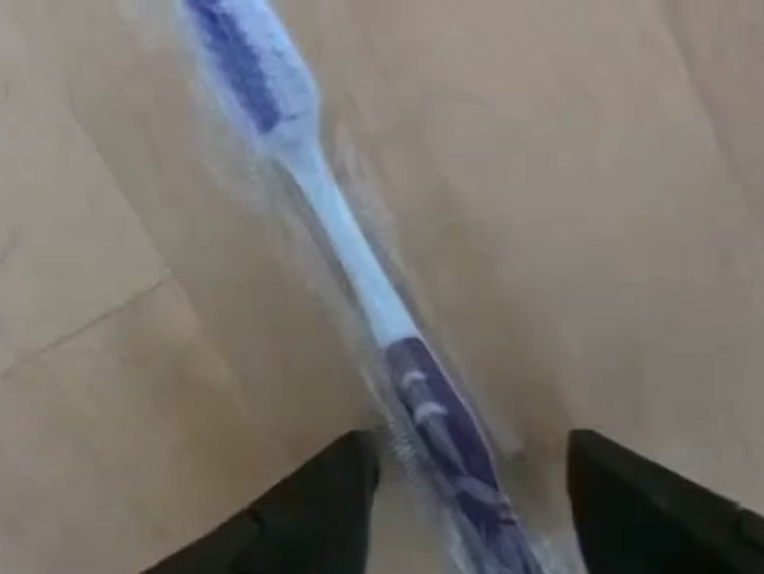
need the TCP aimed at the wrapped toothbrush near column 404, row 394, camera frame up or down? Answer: up
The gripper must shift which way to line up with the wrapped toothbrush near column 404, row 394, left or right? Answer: left
